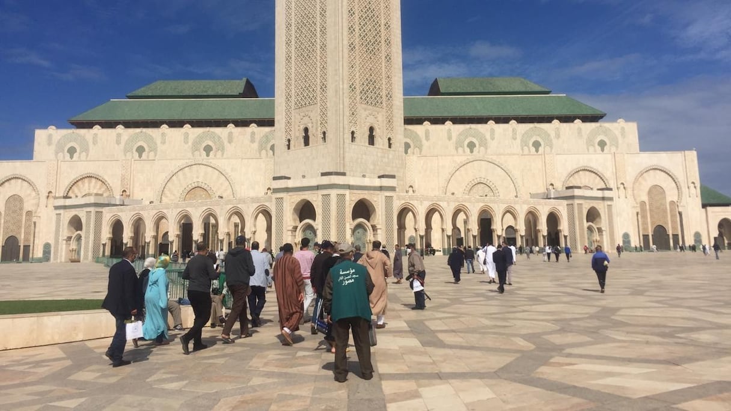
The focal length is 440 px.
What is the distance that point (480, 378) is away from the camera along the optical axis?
13.2 ft

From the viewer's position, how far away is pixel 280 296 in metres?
6.11

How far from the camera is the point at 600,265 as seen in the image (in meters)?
10.4

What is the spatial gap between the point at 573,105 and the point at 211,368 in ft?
159

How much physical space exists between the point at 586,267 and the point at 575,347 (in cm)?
1707

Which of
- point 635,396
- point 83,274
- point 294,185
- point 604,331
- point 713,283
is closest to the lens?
point 635,396

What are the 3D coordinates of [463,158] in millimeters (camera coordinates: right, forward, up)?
(9234, 41781, 4461)

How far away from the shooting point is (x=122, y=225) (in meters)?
39.3

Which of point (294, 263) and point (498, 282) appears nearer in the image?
point (294, 263)

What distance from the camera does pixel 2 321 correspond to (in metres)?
5.80

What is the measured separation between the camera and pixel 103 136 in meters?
42.2

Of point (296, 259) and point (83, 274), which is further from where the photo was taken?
point (83, 274)

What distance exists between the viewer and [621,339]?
5578 mm

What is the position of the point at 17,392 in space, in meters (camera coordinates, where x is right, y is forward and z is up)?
(-3.11, 3.96, -1.68)

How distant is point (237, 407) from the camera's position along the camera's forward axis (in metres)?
3.40

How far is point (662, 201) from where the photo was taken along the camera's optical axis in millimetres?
41125

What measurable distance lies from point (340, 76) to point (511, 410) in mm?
29085

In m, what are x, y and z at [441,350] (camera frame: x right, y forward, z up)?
(0.89, 5.20, -1.71)

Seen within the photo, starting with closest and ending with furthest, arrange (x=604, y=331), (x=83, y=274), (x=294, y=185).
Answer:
1. (x=604, y=331)
2. (x=83, y=274)
3. (x=294, y=185)

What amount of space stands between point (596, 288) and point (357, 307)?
9351 mm

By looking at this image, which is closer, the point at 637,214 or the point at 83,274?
the point at 83,274

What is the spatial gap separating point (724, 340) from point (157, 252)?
128ft

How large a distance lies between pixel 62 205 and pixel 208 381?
132 ft
